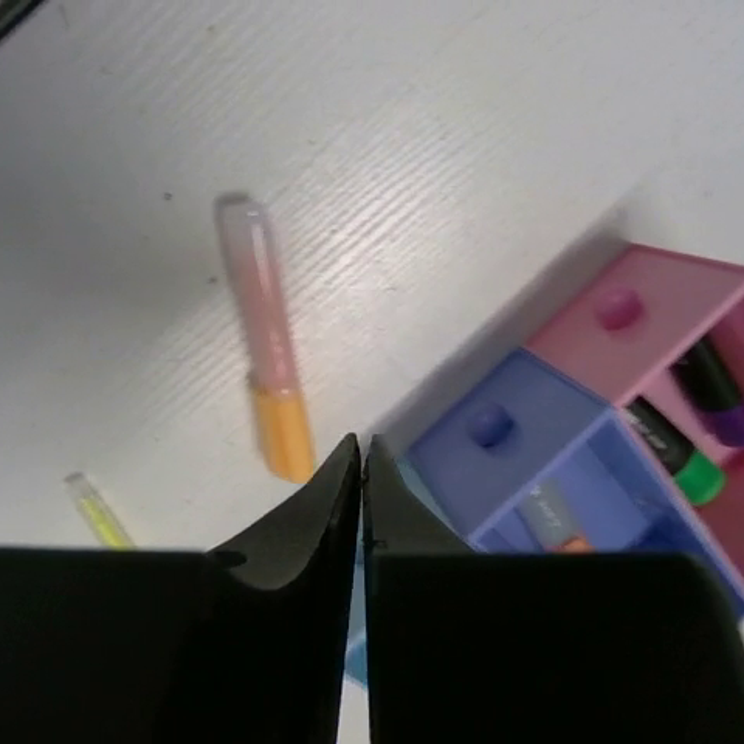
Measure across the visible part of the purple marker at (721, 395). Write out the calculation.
Real size ≈ 2.3 cm
Endpoints: (698, 410), (737, 386)
Size in pixels = sqrt((737 - 698)^2 + (410 - 386)^2) = 46 px
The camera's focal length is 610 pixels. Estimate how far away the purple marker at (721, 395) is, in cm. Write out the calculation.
Depth = focal length * real size / size in pixels = 610 * 2.3 / 46 = 30.5 cm
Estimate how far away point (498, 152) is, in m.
0.258
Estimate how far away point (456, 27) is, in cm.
23.5
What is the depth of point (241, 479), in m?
0.276
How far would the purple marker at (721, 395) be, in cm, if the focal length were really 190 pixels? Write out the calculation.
Depth = focal length * real size / size in pixels = 190 * 2.3 / 46 = 9.5 cm
